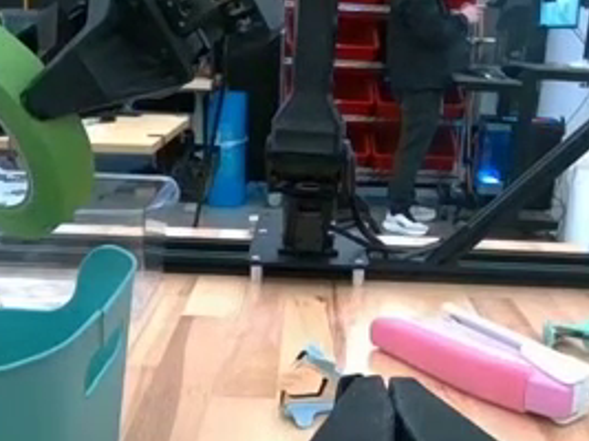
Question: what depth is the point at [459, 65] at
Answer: 3651 millimetres

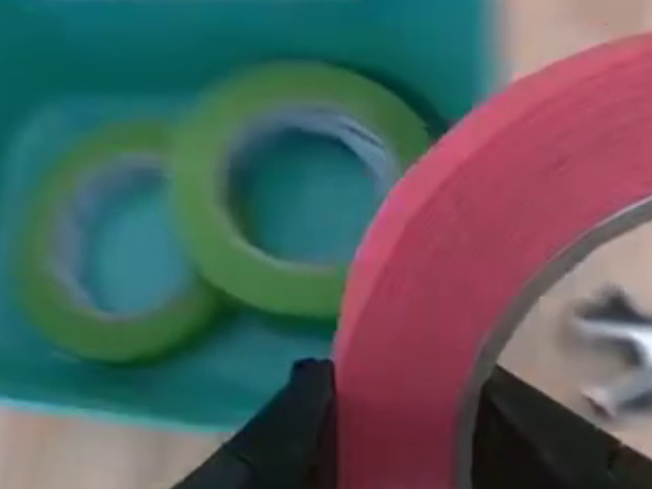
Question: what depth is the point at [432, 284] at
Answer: 89 millimetres

